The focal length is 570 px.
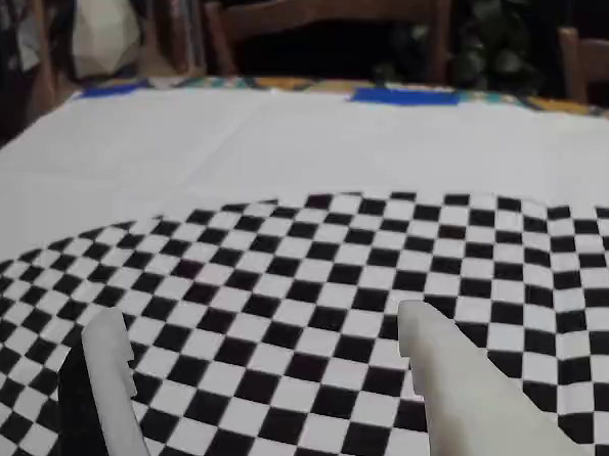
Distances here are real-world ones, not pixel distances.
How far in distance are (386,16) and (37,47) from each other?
76.5 centimetres

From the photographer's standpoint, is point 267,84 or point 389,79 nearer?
point 267,84

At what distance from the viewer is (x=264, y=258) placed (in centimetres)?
36.7

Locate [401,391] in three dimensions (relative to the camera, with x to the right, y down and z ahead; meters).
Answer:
(0.047, 0.081, 0.265)

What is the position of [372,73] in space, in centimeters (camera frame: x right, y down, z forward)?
(13.0, -30.6, 107.0)

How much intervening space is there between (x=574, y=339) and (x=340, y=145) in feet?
0.934

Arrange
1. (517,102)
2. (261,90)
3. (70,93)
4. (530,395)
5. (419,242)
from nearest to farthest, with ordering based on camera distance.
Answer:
1. (530,395)
2. (419,242)
3. (517,102)
4. (261,90)
5. (70,93)

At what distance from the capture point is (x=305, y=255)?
0.366 meters

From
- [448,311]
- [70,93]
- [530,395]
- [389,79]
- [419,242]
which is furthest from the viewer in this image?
[70,93]

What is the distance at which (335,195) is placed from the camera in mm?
426

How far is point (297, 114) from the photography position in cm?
56.6

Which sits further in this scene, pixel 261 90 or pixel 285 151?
pixel 261 90

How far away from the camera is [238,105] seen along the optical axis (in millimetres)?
600

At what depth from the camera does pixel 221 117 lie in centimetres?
57.6

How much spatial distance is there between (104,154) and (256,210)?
0.685 ft

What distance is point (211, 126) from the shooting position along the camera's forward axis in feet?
1.838

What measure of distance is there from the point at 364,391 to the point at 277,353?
5.3 centimetres

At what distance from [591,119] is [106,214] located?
1.598 ft

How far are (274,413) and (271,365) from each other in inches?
1.30

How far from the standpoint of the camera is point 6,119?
3.611 ft

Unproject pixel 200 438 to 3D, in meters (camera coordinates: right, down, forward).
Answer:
(-0.052, 0.101, 0.248)

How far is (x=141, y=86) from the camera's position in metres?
0.703

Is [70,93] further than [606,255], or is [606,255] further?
[70,93]
